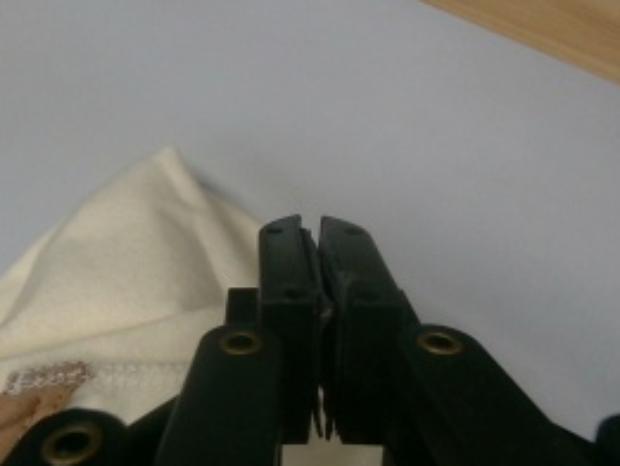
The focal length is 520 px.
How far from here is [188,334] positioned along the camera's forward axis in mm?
133

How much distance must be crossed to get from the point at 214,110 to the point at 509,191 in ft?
0.363

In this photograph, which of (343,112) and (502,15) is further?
(502,15)

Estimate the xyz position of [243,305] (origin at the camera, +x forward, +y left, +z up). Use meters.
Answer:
(0.090, 0.012, -0.013)

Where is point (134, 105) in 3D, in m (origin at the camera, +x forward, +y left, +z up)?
(0.201, 0.071, 0.051)

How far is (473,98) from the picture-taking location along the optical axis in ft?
0.667

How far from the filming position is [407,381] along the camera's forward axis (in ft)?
0.229

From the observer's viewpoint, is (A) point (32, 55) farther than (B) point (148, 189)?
Yes

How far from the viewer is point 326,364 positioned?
0.286ft

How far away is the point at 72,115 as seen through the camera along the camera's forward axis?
7.81 inches

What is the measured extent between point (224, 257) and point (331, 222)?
5.6 cm

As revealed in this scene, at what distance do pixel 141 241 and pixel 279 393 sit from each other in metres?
0.104

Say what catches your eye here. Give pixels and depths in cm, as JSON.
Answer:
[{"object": "wooden strip", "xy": [566, 22], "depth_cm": 26.4}, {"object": "cream fabric", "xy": [115, 272], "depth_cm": 14.7}]

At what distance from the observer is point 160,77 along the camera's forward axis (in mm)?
210

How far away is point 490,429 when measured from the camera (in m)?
0.059

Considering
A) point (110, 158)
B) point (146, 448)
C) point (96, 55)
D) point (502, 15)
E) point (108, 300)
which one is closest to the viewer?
point (146, 448)

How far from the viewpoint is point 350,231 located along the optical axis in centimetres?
11.1

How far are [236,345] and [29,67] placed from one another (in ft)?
0.652
